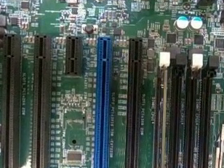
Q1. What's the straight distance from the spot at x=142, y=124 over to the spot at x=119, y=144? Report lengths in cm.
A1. 2.1 centimeters

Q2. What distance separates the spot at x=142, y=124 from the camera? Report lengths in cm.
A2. 19.4 centimeters

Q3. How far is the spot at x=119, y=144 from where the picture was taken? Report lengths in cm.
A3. 19.5 centimeters

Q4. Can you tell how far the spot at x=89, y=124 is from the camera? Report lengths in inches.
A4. 7.7 inches

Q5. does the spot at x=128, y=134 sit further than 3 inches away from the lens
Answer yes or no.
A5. yes

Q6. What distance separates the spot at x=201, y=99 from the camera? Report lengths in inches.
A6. 7.5 inches

